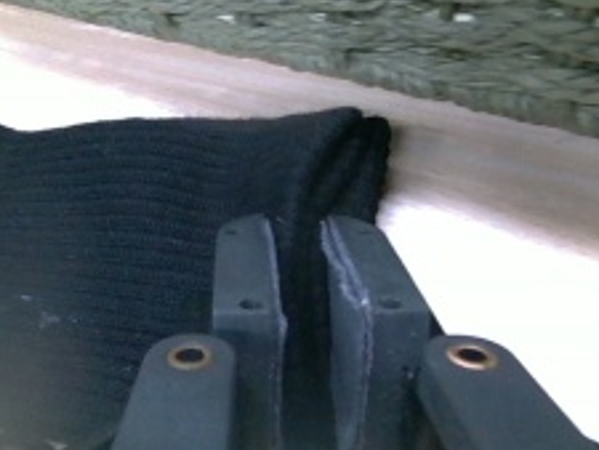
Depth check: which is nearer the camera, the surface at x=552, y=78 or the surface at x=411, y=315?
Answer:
The surface at x=411, y=315
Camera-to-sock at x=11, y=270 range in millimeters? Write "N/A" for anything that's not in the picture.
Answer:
111 millimetres
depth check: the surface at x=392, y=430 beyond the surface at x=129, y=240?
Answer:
No
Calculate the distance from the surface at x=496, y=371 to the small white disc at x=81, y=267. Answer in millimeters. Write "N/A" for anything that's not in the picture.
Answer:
N/A
